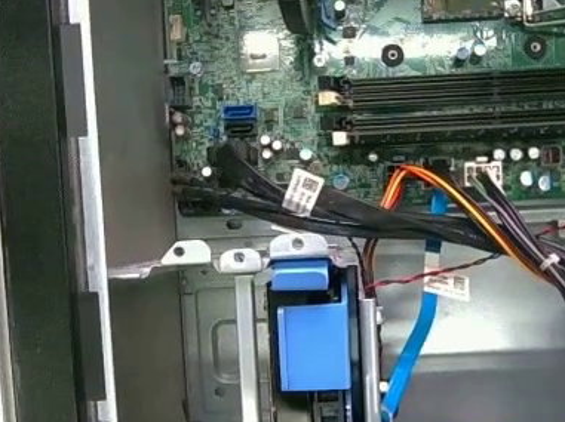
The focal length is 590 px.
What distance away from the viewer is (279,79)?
0.323 m

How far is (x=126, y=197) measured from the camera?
0.253m

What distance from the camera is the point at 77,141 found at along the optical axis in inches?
6.87

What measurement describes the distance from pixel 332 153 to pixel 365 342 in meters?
0.151

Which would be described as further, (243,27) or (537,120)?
(243,27)

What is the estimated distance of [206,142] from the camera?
32.4 centimetres

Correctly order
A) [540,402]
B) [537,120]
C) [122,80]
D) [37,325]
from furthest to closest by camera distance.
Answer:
1. [540,402]
2. [537,120]
3. [122,80]
4. [37,325]

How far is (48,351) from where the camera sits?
0.168 metres

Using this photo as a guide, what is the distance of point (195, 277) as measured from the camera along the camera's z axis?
0.337 metres

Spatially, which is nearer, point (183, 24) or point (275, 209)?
point (275, 209)

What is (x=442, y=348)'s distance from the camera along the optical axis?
327 mm

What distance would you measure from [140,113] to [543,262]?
0.635ft

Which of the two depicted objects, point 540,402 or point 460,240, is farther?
point 540,402

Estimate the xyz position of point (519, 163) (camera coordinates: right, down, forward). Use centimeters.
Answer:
(12.5, -2.5, 30.4)

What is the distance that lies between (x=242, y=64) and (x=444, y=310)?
0.176 m

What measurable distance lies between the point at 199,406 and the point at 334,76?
20.0 cm

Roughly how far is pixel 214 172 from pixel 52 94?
0.492ft

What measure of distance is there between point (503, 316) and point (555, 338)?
0.032 metres

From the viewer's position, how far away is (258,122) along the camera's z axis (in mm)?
323

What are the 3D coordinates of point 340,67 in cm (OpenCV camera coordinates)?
(3.1, -7.7, 31.9)

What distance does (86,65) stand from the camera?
0.575 ft

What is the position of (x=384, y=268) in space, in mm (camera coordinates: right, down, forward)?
(58, 33, 330)

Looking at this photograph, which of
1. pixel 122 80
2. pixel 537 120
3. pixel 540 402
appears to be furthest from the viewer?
pixel 540 402
